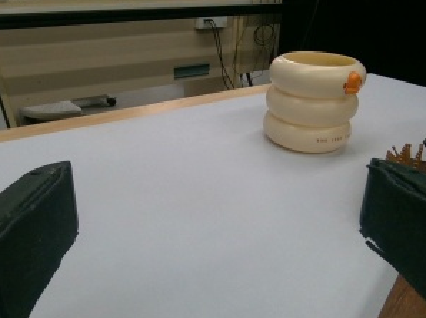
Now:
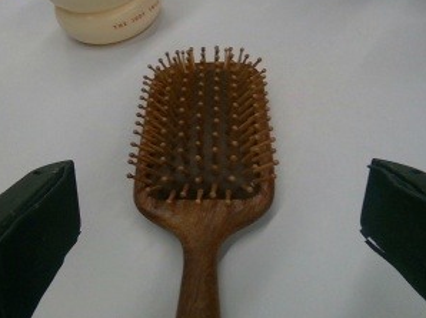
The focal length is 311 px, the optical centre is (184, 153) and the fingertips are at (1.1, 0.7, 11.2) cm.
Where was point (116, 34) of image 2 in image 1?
[313, 146]
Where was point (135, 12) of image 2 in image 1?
[334, 135]
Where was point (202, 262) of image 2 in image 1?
out of view
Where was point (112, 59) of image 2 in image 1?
[305, 162]
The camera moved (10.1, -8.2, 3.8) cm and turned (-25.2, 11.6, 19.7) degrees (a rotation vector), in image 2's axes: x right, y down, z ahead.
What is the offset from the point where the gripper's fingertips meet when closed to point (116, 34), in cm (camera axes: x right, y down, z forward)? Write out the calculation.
Same point in image 1: (313, 146)
Lens distortion: small
Without the rotation = (313, 146) rotated by (25.2, -11.6, -19.7) degrees = (222, -33)
Disparity in x = 222 - 116 = 106 px
Pixels from centre = 222 - 184 = 38 px
Depth = (focal length * move right - pixels from centre * move ahead) / disparity = (311 * 10.1 - 38 * 3.8) / 106 = (3141.1 - 144.4) / 106 = 2996.7 / 106 = 28.3 cm
Right of the camera = (x - centre x) * depth / focal length = (116 - 184) * 28.3 / 311 = -6.2 cm
Down from the camera = (y - centre y) * depth / focal length = (34 - 153) * 28.3 / 311 = -10.8 cm
Offset = (right, down, depth) - fingertips = (-6.2, -10.8, 28.3) - (1.1, 0.7, 11.2) = (-7.3, -11.5, 17.1) cm
Between the fingers? no
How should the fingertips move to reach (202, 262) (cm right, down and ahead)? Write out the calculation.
Same point in image 1: out of view, so can't triangulate
Estimated depth: about 15.3 cm
Right of the camera = (x - centre x) * depth / focal length = (202 - 184) * 15.3 / 311 = 0.9 cm
Down from the camera = (y - centre y) * depth / focal length = (262 - 153) * 15.3 / 311 = 5.4 cm
Offset = (right, down, depth) - fingertips = (0.9, 5.4, 15.3) - (1.1, 0.7, 11.2) = (-0.2, 4.7, 4.1) cm
Between the fingers? no
